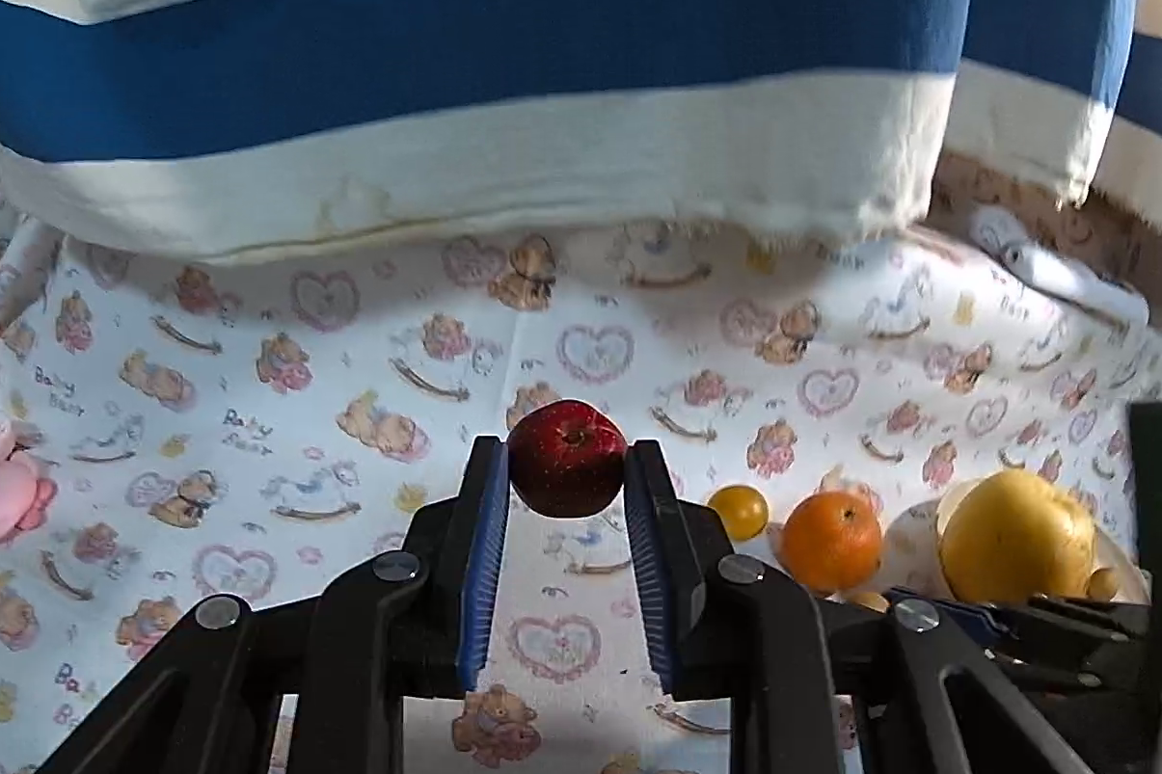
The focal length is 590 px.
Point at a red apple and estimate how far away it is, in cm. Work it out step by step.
Position in the image: (564, 448)
Edge pixels: (567, 400), (567, 518)
Span in pixels = 518 - 400 = 118 px
Physical span ~ 2.6 cm
Depth = focal length * physical span / span in pixels = 590 * 2.6 / 118 = 13.0 cm
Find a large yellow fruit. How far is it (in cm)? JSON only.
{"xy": [1020, 535], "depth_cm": 18.8}
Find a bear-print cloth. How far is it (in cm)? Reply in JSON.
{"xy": [243, 431], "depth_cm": 26.9}
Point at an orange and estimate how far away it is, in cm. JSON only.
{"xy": [832, 535], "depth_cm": 23.0}
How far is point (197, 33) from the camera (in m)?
0.17
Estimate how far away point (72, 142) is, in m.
0.16
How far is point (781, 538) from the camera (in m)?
0.26
